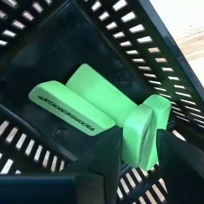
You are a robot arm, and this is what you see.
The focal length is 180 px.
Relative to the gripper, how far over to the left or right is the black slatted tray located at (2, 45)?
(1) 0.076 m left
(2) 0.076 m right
(1) 0.076 m left
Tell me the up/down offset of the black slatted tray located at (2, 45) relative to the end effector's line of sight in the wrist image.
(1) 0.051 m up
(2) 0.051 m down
(1) 0.051 m up
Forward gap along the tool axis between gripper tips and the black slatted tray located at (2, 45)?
0.009 m
